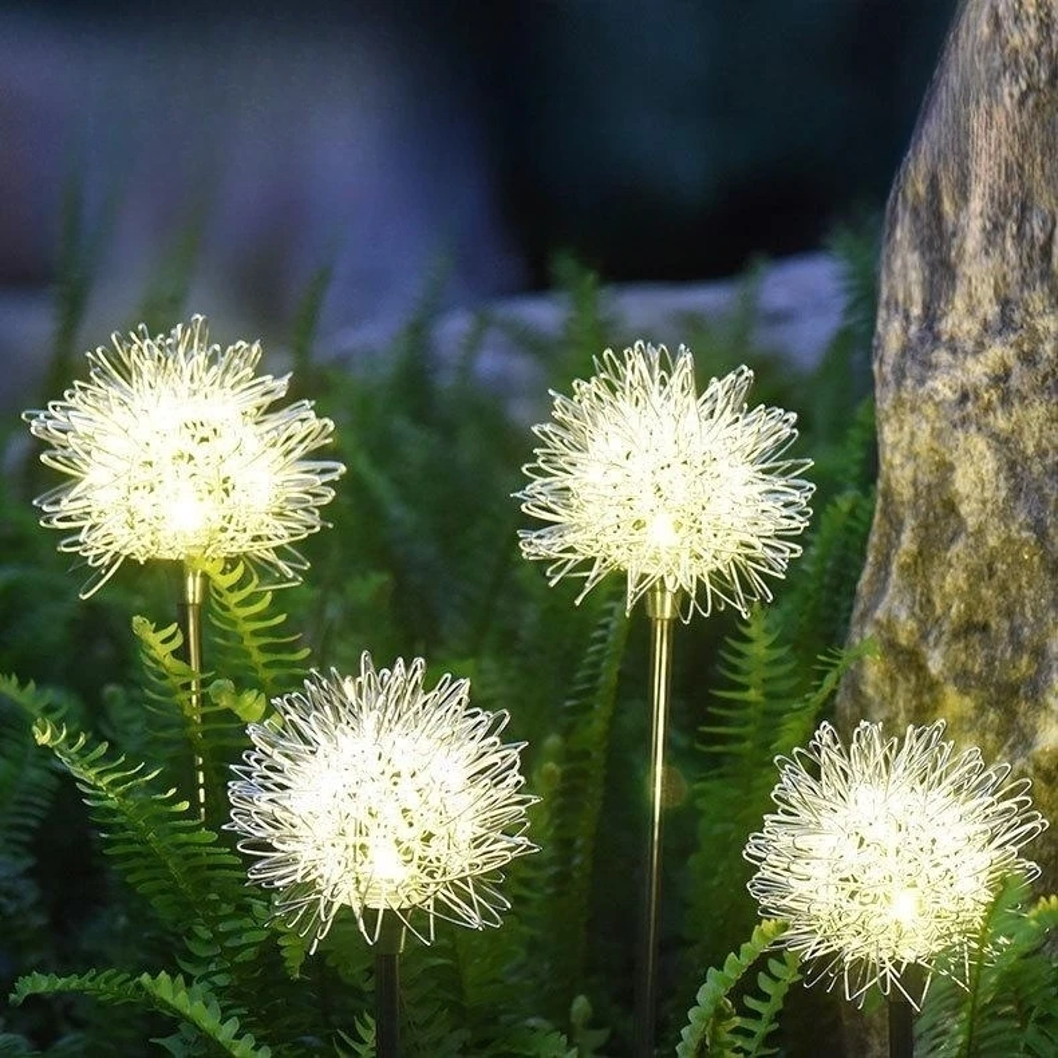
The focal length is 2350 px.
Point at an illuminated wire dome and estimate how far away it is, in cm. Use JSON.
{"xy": [182, 456], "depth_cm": 86.6}
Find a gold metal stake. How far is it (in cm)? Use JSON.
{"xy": [194, 662], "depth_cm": 89.0}
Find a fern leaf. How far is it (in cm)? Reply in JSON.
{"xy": [581, 798], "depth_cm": 98.4}
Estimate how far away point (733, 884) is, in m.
0.917
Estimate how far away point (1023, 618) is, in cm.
87.0
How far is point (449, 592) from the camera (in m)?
1.249
